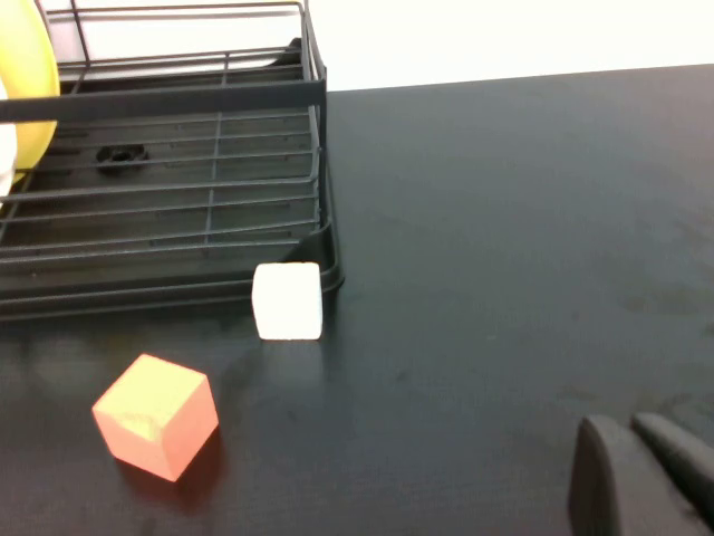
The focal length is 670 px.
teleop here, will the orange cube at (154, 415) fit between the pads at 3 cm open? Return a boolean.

false

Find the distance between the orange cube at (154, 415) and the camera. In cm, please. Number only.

26.0

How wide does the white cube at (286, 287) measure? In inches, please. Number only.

1.3

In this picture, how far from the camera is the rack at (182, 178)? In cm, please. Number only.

42.0

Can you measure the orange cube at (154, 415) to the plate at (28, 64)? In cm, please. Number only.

22.6

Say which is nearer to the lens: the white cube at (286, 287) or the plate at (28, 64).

white cube

